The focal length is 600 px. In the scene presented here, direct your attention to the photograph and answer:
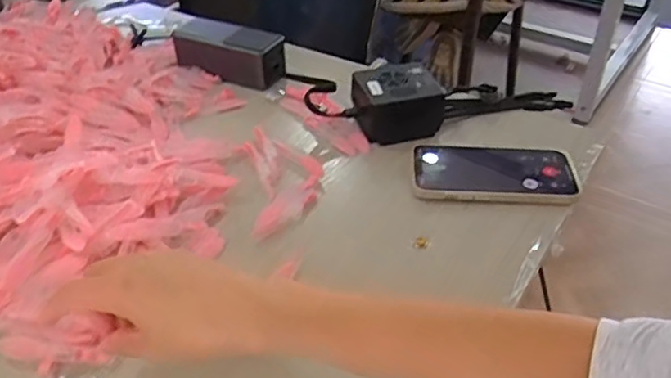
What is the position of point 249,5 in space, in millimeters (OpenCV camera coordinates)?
(-321, -682, 2243)

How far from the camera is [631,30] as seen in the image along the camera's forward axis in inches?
101.30

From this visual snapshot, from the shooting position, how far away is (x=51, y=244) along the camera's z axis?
18.44 inches

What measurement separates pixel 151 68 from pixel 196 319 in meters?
0.466

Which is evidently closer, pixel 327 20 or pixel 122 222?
pixel 122 222

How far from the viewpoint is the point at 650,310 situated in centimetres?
154.3

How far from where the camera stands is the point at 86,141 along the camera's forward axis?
0.559 m

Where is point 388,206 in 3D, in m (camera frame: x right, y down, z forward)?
(0.046, 0.015, 0.525)

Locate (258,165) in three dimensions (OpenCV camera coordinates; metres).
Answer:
(-0.071, -0.022, 0.559)

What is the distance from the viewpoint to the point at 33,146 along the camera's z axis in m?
0.574

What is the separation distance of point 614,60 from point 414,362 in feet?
7.740

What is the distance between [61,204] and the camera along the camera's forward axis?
18.76 inches

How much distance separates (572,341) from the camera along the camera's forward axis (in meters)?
0.328

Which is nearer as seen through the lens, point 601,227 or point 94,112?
point 94,112

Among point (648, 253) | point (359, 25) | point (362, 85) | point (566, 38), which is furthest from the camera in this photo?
point (566, 38)

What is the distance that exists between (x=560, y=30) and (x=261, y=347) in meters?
2.437

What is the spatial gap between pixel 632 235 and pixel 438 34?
0.824m

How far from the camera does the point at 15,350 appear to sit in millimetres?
403

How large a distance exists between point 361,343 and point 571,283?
133.8 centimetres

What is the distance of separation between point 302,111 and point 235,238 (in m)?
0.195

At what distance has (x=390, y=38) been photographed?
6.669 feet

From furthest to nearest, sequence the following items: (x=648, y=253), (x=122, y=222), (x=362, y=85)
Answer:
(x=648, y=253)
(x=362, y=85)
(x=122, y=222)

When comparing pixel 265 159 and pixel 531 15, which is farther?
pixel 531 15
